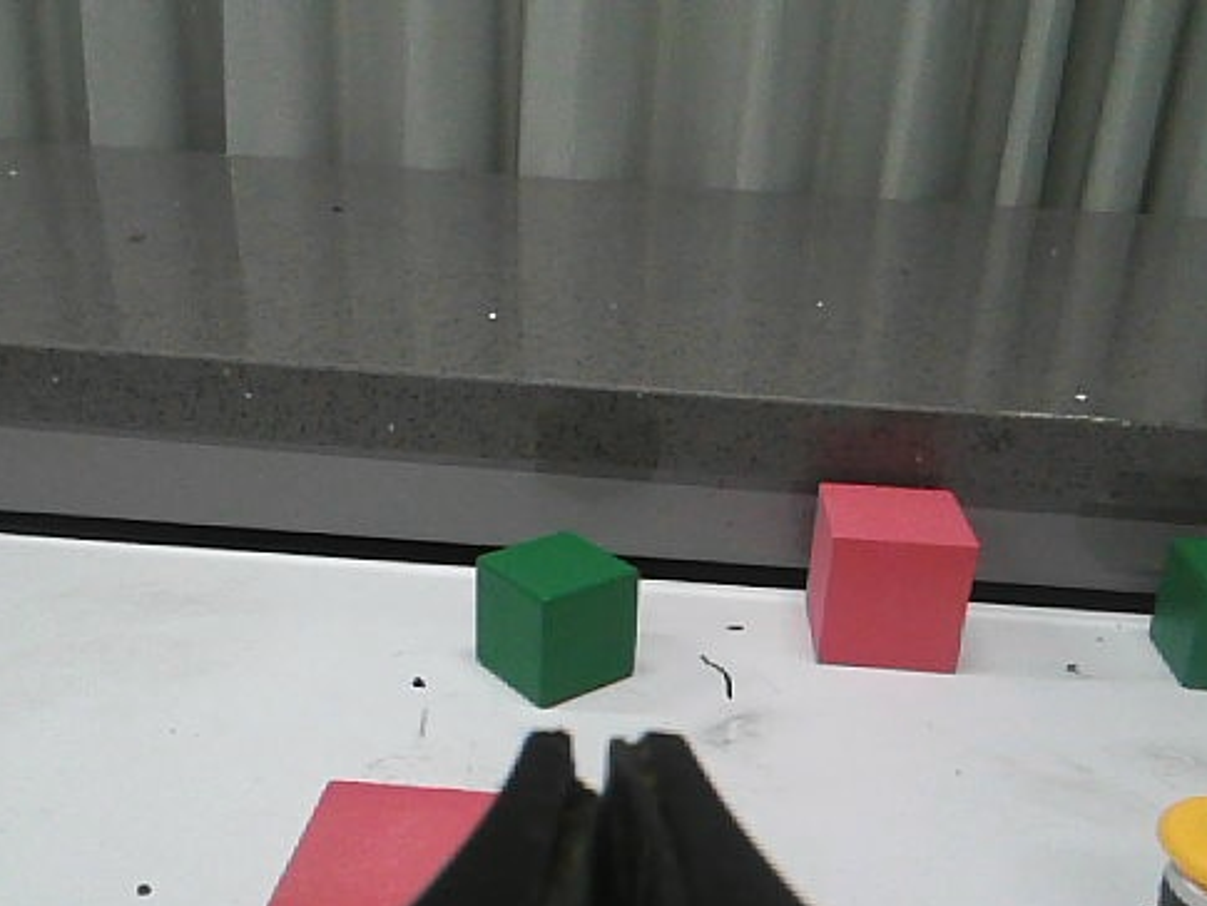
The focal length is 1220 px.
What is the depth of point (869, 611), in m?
0.506
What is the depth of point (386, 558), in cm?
59.3
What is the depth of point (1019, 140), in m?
1.090
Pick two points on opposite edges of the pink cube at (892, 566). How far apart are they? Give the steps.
True size: about 7.9 cm
Endpoints: (884, 665), (900, 489)
Apparent size = sqrt((900 - 884)^2 + (665 - 489)^2) = 177 px
